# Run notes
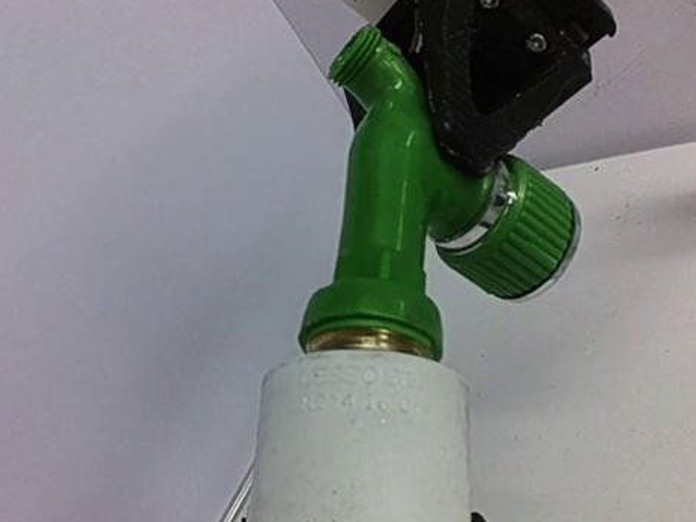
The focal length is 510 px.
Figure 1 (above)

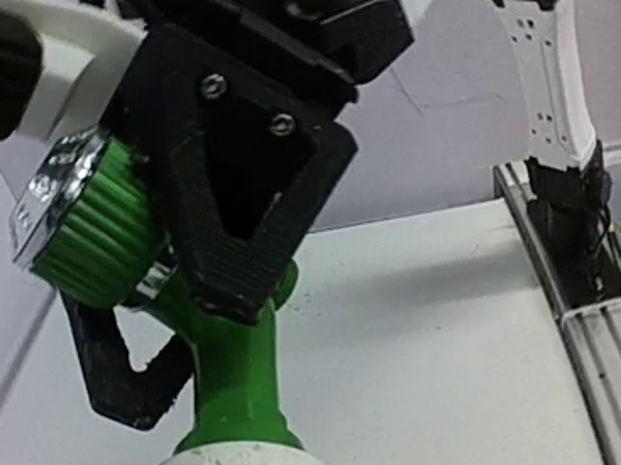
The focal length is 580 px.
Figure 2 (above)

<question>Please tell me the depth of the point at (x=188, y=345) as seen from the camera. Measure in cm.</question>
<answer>13.1 centimeters.</answer>
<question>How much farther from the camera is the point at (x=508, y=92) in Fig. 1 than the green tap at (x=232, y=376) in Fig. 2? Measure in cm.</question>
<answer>3.6 centimeters.</answer>
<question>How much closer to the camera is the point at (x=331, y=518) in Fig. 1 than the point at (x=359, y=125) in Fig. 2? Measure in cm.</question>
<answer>72.0 centimeters.</answer>
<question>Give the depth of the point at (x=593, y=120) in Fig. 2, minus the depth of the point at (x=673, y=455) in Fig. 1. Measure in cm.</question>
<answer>41.3 centimeters.</answer>
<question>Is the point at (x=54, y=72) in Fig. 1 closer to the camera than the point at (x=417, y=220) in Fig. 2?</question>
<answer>Yes.</answer>
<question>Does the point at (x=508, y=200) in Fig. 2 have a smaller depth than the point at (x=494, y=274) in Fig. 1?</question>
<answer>No.</answer>
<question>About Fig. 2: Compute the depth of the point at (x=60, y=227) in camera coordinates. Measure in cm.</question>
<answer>11.6 centimeters.</answer>
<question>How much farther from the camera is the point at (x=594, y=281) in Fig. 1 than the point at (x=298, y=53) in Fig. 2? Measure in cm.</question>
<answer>38.2 centimeters.</answer>
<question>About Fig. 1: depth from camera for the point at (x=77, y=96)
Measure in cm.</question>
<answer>55.3 centimeters.</answer>
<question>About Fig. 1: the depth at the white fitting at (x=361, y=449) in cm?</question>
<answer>6.8 centimeters.</answer>
